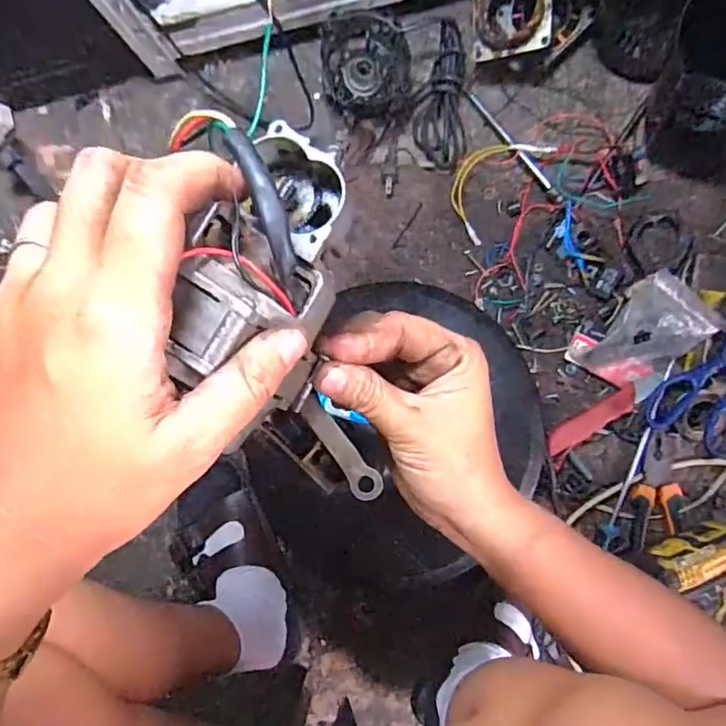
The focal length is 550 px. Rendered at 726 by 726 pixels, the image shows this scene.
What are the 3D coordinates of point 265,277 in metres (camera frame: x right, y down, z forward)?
(-0.034, -0.027, 0.201)

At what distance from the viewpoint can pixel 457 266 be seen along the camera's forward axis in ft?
2.081

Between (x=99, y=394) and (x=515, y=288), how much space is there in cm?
53.4

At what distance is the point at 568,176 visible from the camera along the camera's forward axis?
62.9cm

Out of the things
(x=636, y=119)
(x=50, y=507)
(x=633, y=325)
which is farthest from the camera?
(x=636, y=119)

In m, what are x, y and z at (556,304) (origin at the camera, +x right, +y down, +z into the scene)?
(0.214, -0.057, 0.621)

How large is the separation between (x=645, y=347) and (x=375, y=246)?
0.307m

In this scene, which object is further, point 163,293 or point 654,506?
point 654,506

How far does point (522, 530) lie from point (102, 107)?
0.679 m

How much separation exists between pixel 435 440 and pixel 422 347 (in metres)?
0.044

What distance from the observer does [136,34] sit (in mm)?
601

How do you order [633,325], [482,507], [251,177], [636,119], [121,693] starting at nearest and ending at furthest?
[251,177] < [482,507] < [121,693] < [633,325] < [636,119]

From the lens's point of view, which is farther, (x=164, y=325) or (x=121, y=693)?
(x=121, y=693)

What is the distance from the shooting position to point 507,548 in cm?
26.7

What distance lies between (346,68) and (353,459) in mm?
484

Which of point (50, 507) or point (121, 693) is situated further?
point (121, 693)

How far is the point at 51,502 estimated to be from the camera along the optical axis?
0.530 feet

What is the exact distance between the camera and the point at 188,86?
0.668 m

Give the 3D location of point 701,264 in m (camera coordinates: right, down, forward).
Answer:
(0.358, -0.097, 0.601)

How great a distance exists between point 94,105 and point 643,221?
62.7 cm

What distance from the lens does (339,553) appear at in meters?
0.660

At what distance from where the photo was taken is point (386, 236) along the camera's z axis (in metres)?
0.635

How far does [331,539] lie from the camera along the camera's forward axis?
0.660 m
